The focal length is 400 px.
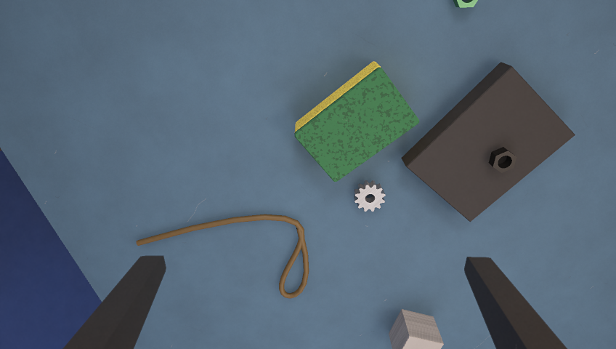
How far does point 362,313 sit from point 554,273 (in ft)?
0.746

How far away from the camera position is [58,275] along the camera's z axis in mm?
640

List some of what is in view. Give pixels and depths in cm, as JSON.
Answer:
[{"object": "box", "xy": [482, 133], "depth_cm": 36.3}, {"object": "gear", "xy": [367, 190], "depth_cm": 40.1}, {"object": "block", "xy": [415, 331], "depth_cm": 45.2}, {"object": "nut", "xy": [506, 163], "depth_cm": 37.0}, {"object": "sponge", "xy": [355, 122], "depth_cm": 34.5}]

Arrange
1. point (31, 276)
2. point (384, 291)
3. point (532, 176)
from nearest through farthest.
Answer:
point (532, 176) → point (384, 291) → point (31, 276)

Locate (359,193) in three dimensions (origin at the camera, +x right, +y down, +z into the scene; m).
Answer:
(0.053, 0.019, 0.402)

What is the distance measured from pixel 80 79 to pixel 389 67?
0.284 metres

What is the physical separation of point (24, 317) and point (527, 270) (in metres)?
0.669

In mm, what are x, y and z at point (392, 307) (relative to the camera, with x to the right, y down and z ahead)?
(103, 162, 481)

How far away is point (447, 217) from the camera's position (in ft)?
1.400

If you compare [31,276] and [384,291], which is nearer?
[384,291]

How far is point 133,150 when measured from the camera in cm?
39.4

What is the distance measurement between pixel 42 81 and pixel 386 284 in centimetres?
41.1

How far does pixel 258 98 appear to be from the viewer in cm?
37.2

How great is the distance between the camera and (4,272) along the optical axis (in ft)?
1.806

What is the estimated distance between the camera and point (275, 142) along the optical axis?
0.391m

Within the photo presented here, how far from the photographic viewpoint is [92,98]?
0.372m

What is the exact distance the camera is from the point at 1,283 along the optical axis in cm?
54.1

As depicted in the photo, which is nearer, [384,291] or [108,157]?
[108,157]
